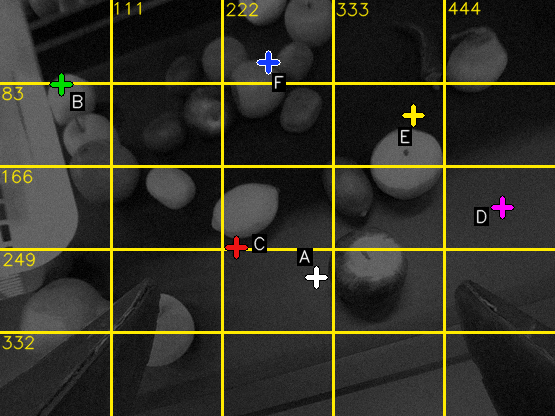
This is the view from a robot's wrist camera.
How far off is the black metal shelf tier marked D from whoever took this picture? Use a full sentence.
The black metal shelf tier marked D sits 43.4 cm from the camera.
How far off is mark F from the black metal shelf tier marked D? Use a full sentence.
The actual distance between the black metal shelf tier marked D and mark F is close to 45.8 cm.
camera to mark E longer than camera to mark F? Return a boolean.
False
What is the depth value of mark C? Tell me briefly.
Mark C lies at roughly 48.7 cm from the camera.
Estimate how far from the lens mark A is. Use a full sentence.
The distance between the lens and mark A is 44.1 cm.
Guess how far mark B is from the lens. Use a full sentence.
Relative to the camera, mark B sits at a depth of 66.3 cm.
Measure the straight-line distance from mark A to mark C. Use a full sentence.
The real-world distance between mark A and mark C is approximately 11.6 cm.
